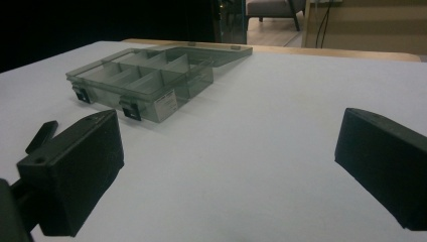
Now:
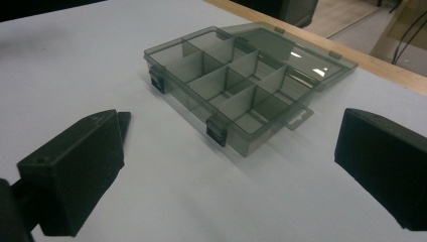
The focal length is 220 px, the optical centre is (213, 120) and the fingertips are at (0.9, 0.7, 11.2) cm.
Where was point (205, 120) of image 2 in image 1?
[119, 103]
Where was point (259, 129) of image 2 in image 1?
[158, 90]
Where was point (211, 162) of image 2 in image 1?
[130, 134]
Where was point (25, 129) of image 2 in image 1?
out of view
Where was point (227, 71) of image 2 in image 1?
[138, 69]
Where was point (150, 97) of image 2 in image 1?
[77, 109]
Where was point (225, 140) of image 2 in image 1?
[139, 115]
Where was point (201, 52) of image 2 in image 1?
[117, 64]
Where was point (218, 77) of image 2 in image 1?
[131, 74]
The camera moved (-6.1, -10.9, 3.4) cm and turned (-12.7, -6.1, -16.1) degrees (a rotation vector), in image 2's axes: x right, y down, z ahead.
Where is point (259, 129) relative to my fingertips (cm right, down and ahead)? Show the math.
Match in image 1: (158, 90)
Lens distortion: small
With the camera's turn undone = (158, 90) rotated by (12.7, 6.1, 16.1) degrees = (197, 28)
Shift in y = 28 - 129 = -101 px
Pixels from centre = 28 - 120 = -92 px
Depth = (focal length * move down - pixels from centre * move ahead) / shift = (220 * (-10.9) - (-92) * 3.4) / (-101) = (-2398 - (-312.8)) / (-101) = -2085.2 / (-101) = 20.6 cm
Right of the camera = (x - centre x) * depth / focal length = (259 - 213) * 20.6 / 220 = 4.3 cm
Down from the camera = (y - centre y) * depth / focal length = (129 - 120) * 20.6 / 220 = 0.8 cm
From the fingertips = (right, down, depth) - fingertips = (4.3, 0.8, 20.6) - (0.9, 0.7, 11.2) = (3.4, 0.1, 9.4) cm
Between the fingers? no
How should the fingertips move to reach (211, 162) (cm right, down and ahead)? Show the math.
Match in image 1: (130, 134)
Lens distortion: small
With the camera's turn undone = (130, 134) rotated by (12.7, 6.1, 16.1) degrees = (160, 66)
Shift in y = 66 - 162 = -96 px
Pixels from centre = 66 - 120 = -54 px
Depth = (focal length * move down - pixels from centre * move ahead) / shift = (220 * (-10.9) - (-54) * 3.4) / (-96) = (-2398 - (-183.6)) / (-96) = -2214.4 / (-96) = 23.1 cm
Right of the camera = (x - centre x) * depth / focal length = (211 - 213) * 23.1 / 220 = -0.2 cm
Down from the camera = (y - centre y) * depth / focal length = (162 - 120) * 23.1 / 220 = 4.4 cm
From the fingertips = (right, down, depth) - fingertips = (-0.2, 4.4, 23.1) - (0.9, 0.7, 11.2) = (-1.1, 3.7, 11.9) cm
Between the fingers? no
